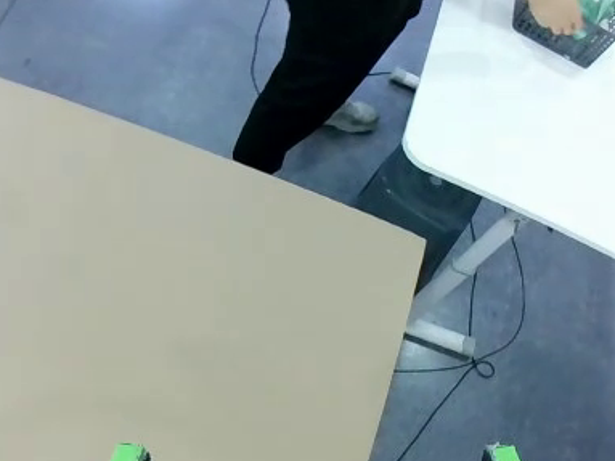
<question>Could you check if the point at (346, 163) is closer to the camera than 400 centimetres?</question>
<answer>yes</answer>
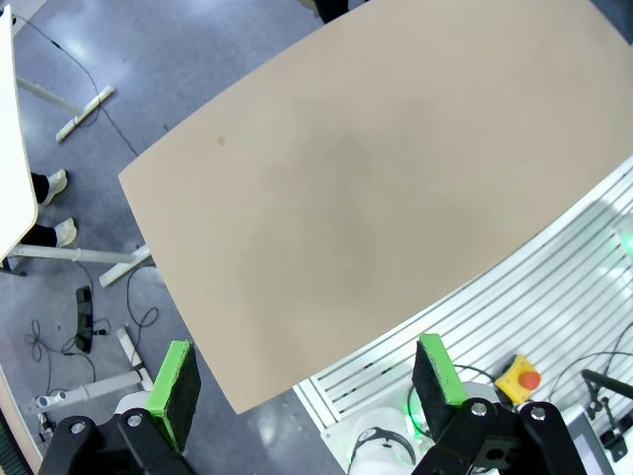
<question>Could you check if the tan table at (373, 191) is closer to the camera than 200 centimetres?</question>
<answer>yes</answer>
